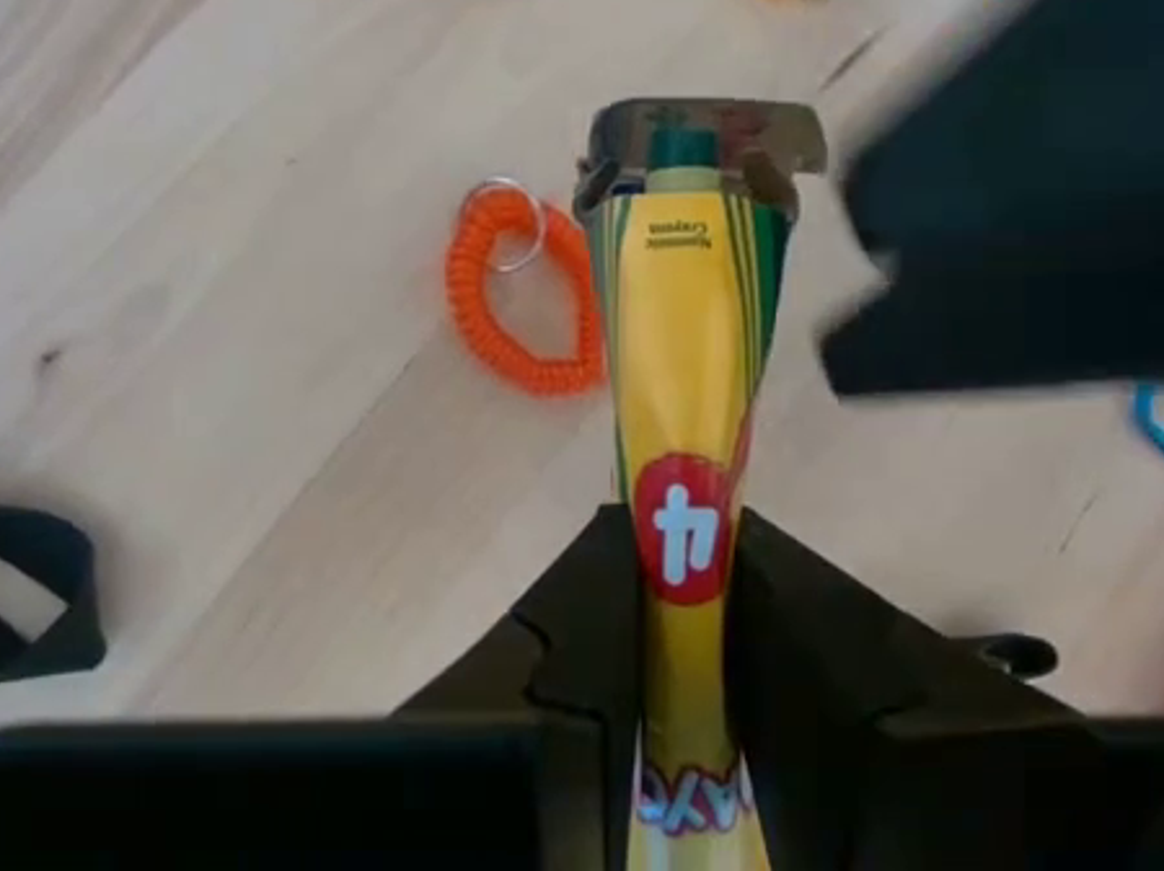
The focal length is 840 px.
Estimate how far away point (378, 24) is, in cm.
21.6
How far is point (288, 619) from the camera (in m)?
0.21
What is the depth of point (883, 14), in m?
0.26
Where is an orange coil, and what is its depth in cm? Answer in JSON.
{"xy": [497, 213], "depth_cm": 21.9}
